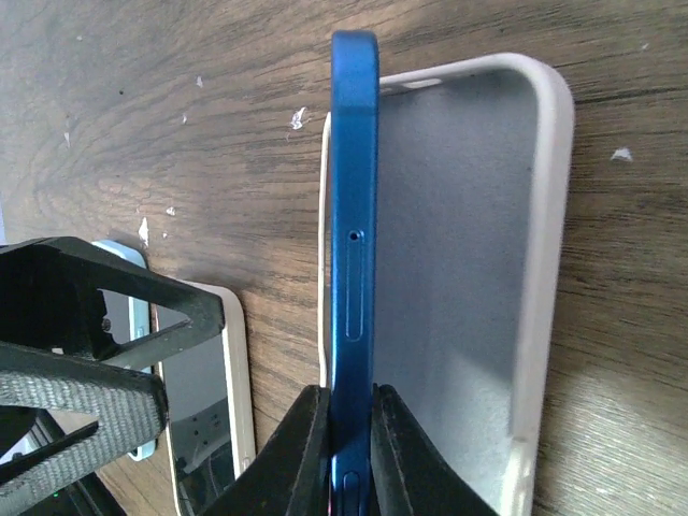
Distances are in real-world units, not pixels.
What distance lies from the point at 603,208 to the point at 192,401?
0.684 ft

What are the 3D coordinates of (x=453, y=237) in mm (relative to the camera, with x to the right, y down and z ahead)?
(32, -6, 121)

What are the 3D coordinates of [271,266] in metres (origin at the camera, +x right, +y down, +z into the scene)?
(-0.030, 0.003, 0.181)

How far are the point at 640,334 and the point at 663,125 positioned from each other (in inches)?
1.77

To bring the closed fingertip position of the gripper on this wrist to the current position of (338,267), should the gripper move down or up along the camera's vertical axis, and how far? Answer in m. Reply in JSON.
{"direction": "up", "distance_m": 0.033}

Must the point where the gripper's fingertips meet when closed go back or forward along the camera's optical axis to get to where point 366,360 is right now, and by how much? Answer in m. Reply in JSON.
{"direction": "back", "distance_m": 0.021}

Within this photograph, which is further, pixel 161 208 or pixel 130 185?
pixel 130 185

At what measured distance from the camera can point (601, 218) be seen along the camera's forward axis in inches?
3.74

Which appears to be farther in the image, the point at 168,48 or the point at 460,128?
the point at 168,48

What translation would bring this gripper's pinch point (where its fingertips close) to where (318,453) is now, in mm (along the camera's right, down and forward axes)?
(-5, -4, -30)

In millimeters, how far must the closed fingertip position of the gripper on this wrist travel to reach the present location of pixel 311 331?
75

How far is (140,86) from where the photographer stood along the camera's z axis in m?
0.250

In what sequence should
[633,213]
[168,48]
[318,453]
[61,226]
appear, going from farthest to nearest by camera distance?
[61,226] → [168,48] → [633,213] → [318,453]

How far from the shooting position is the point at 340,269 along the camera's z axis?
77 millimetres

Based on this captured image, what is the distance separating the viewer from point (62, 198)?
386mm

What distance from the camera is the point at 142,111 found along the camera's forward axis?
25.1cm

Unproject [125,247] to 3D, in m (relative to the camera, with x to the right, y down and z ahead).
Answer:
(-0.144, -0.007, 0.278)

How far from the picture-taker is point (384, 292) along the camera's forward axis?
5.51 inches

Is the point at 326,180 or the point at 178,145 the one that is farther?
the point at 178,145

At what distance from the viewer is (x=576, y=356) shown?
10.2 cm

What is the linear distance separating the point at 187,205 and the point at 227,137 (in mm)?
52

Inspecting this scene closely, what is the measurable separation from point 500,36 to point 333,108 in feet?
0.203

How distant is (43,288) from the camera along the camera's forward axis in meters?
0.168

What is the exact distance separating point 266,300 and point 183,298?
0.035m

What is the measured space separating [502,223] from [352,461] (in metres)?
0.070

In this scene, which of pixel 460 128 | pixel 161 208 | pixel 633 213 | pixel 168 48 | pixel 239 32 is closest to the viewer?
pixel 633 213

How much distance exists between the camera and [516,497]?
0.112m
